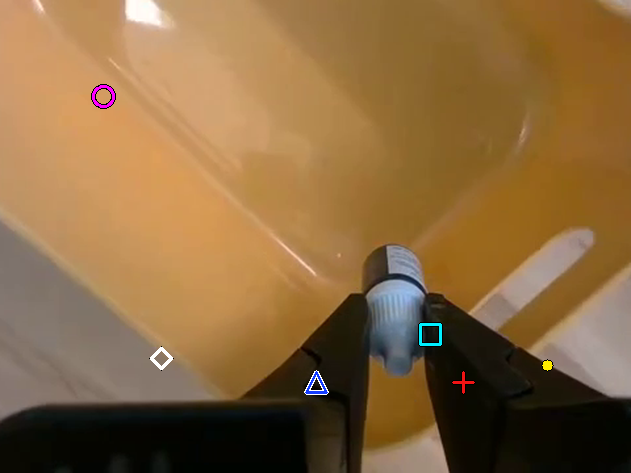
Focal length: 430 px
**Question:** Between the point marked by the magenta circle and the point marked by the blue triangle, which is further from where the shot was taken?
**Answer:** point marked by the magenta circle

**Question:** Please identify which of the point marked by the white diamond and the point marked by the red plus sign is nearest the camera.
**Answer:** point marked by the red plus sign

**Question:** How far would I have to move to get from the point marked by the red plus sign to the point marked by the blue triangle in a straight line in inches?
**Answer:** 1.1

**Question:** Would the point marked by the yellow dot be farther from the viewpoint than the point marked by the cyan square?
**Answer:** No.

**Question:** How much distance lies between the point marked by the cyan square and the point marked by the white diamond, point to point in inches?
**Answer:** 5.8

